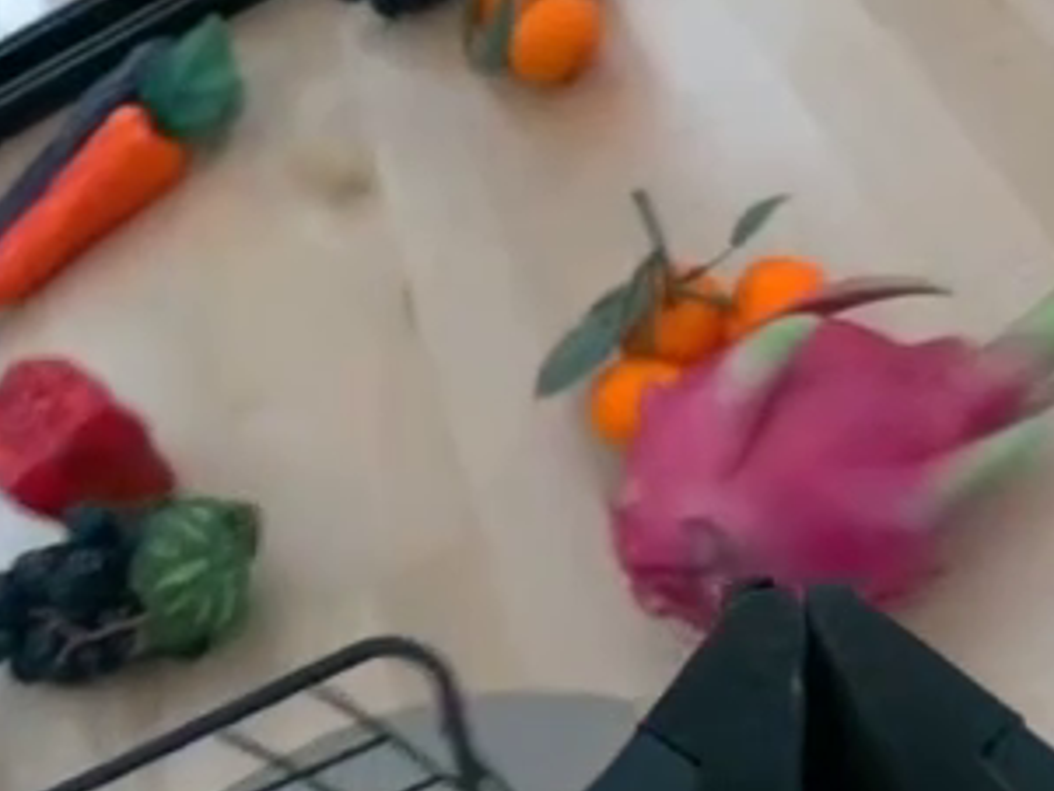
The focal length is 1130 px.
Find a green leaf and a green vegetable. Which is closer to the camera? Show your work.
Green leaf: at (187, 85), depth ~ 57.3 cm
Green vegetable: at (194, 533), depth ~ 39.4 cm
Depths: 39.4 < 57.3
Closer to the camera: green vegetable
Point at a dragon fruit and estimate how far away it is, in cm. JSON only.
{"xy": [824, 442], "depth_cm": 31.0}
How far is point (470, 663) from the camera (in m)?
0.399
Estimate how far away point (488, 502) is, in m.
0.431
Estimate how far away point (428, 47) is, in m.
0.585
